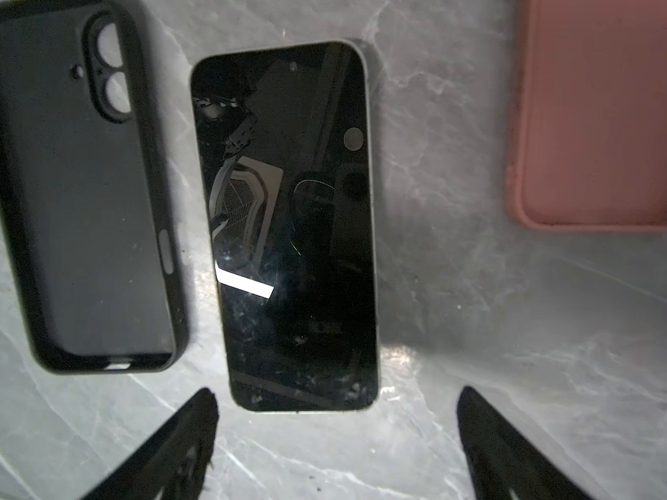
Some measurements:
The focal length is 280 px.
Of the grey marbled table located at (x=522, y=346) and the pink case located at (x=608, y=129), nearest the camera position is the pink case.
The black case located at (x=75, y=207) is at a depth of 13 centimetres.
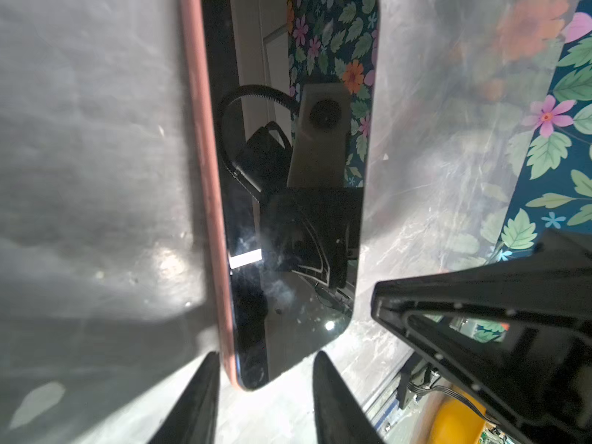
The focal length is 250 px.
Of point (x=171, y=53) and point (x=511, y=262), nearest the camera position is point (x=171, y=53).
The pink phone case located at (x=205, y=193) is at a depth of 8 centimetres.
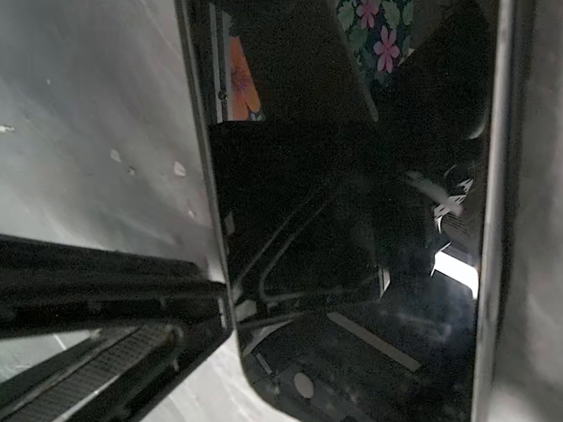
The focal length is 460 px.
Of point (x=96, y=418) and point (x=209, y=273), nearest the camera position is point (x=96, y=418).
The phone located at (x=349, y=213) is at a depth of 10 centimetres.
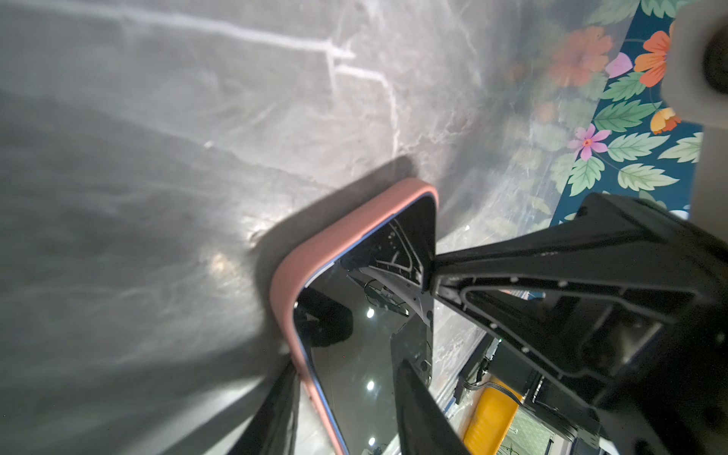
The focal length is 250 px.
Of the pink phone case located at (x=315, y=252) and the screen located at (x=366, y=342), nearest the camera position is the pink phone case.
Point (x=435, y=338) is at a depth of 22 centimetres.
